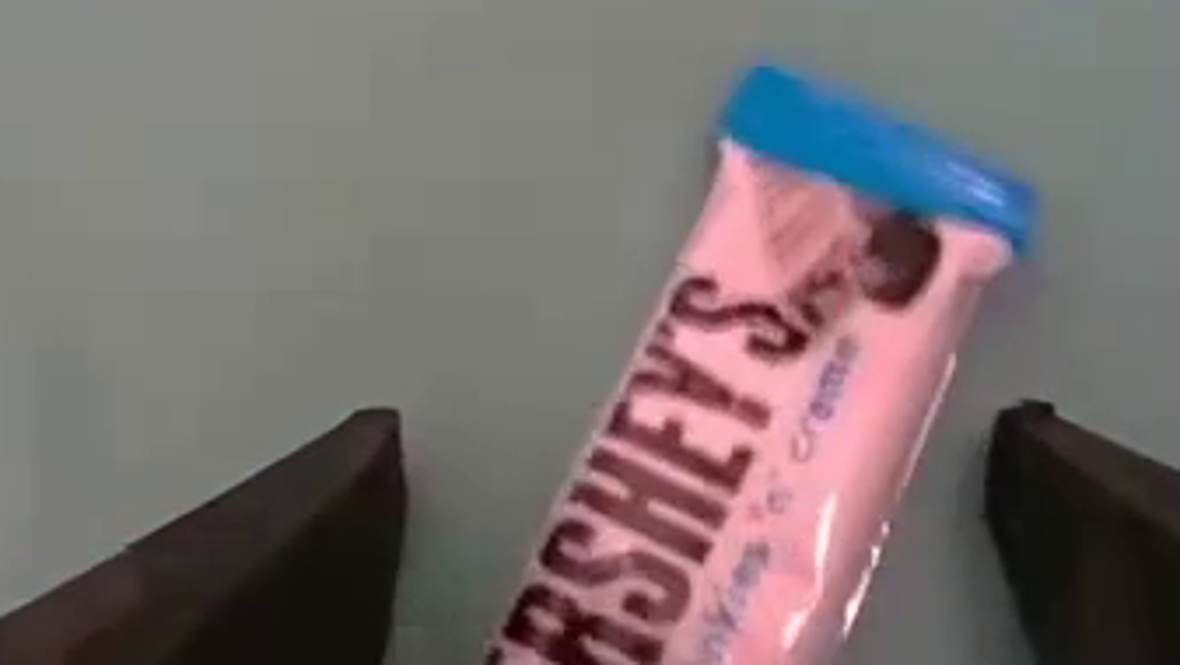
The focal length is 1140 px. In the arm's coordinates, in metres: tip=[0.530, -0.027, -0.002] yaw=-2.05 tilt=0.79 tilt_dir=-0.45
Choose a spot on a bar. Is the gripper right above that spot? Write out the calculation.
Bar: pixel (698, 547)
Going straight down, the gripper lands at: (706, 458)
Offset right in the image: about -0.002 m
Offset up in the image: about -0.009 m
Image right, in the arm's axes = (cos(yaw), sin(yaw)) = (cos(-2.05), sin(-2.05)) = (-0.461, -0.887)
Image up, in the arm's axes = (-sin(yaw), cos(yaw)) = (0.887, -0.461)
Move = offset right * image right + offset up * image up = -0.002 * (-0.461, -0.887) + (-0.009) * (0.887, -0.461) = (-0.007, 0.006) m
Goal = tip + move = (0.530, -0.027) + (-0.007, 0.006) = (0.523, -0.021) m
Length of the move = sqrt((-0.007)^2 + 0.006^2) = 0.009 m
Lined up (within 0.02 m)? 0.009 < 0.02, so yes
